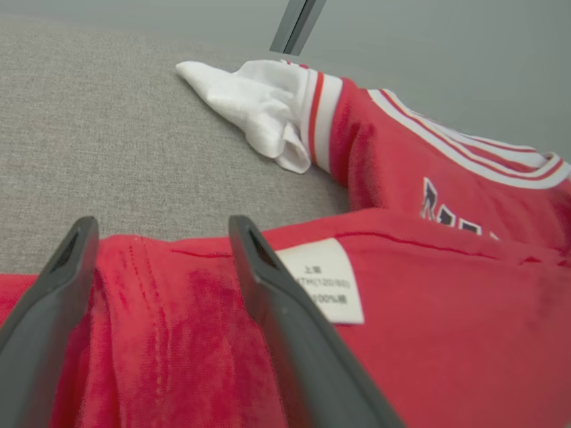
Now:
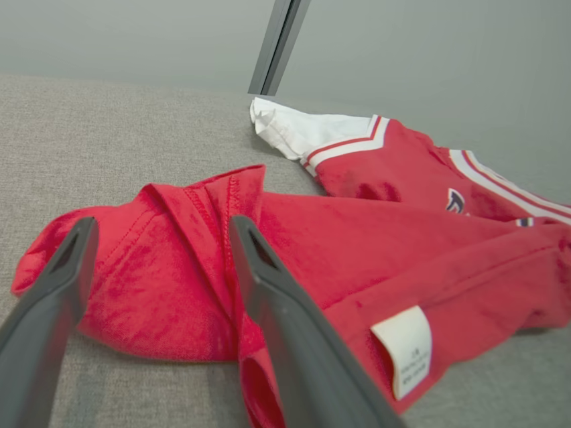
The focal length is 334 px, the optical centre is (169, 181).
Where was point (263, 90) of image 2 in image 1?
[286, 47]
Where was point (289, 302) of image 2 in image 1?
on the gripper
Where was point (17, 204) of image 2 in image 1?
out of view
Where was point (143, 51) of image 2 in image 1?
out of view
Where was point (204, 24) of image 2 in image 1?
out of view
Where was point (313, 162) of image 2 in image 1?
moved
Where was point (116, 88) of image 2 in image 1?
[122, 35]
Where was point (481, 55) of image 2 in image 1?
[530, 27]
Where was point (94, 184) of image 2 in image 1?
[88, 164]
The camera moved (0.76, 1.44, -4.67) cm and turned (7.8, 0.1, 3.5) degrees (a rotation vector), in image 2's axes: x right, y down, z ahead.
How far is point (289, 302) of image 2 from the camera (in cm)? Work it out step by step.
Same point in image 1: it moves with the camera, so can't triangulate
Estimated depth ≈ 7.2 cm
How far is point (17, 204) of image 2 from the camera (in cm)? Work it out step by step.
Same point in image 1: out of view, so can't triangulate
Estimated depth ≈ 18.9 cm
